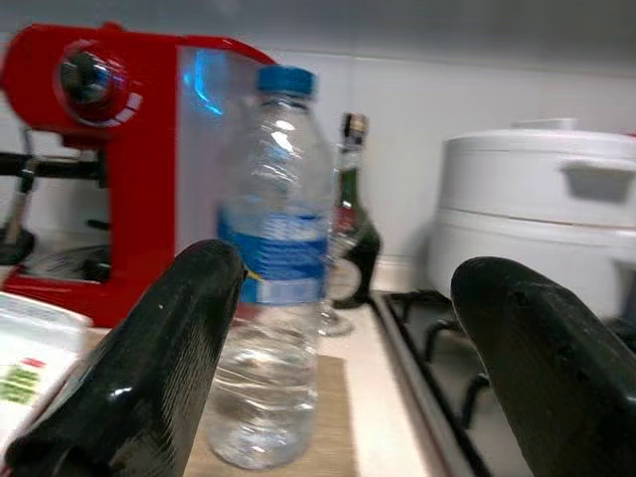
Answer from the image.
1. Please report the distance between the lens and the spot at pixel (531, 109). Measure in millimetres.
The depth is 555 millimetres.
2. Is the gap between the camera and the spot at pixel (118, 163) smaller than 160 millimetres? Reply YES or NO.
NO.
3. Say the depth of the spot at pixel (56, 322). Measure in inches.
That's 5.5 inches.
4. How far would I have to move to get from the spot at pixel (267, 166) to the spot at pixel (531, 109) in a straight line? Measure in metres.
Straight line: 0.512 metres.
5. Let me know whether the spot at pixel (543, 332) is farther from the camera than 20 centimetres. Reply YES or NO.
NO.
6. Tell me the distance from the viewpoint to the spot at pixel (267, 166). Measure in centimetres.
The depth is 18.3 centimetres.
